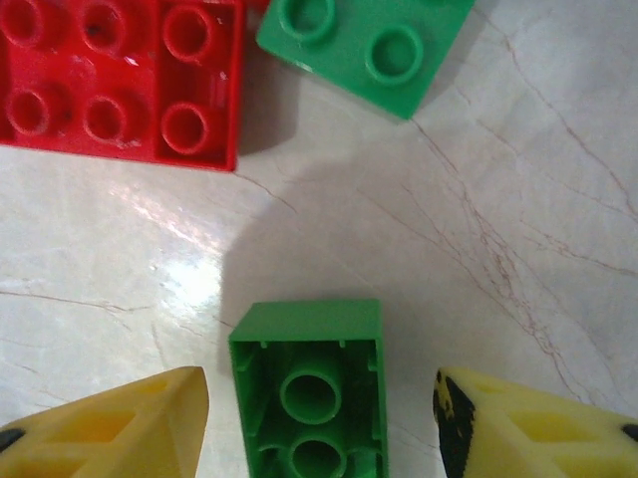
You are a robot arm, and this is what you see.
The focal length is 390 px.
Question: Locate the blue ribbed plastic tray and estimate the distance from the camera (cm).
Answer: I can't see the blue ribbed plastic tray here.

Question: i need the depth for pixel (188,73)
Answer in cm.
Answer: Roughly 7.7cm.

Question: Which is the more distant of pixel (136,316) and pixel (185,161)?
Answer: Pixel (136,316).

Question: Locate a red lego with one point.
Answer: (121,81)

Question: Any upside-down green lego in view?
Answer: Yes.

